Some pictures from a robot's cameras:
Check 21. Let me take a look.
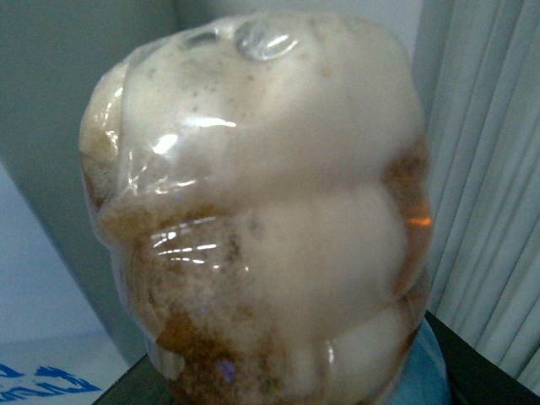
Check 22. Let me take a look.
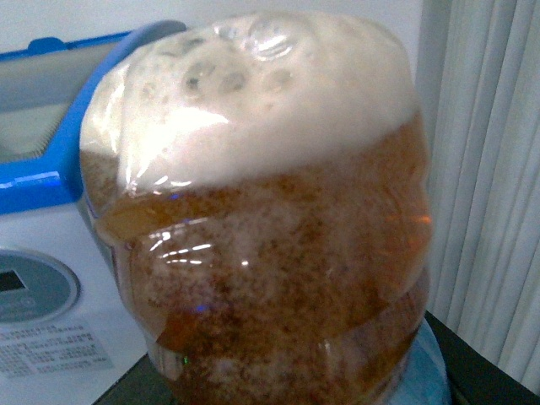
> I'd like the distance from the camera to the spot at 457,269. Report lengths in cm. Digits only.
62.0
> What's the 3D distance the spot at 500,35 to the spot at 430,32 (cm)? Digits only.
10.9
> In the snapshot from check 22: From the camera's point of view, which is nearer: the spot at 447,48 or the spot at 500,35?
spot at 500,35
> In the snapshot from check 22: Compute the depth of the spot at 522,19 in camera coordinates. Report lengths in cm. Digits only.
38.0
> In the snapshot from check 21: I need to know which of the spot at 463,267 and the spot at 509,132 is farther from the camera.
spot at 463,267
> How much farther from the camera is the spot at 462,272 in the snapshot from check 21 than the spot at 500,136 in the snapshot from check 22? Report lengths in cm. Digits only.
10.6
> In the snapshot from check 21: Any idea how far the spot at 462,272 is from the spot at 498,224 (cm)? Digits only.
13.3
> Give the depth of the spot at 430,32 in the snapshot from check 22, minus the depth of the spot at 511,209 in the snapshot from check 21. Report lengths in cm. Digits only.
7.2
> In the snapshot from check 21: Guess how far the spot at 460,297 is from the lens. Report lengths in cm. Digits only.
57.3
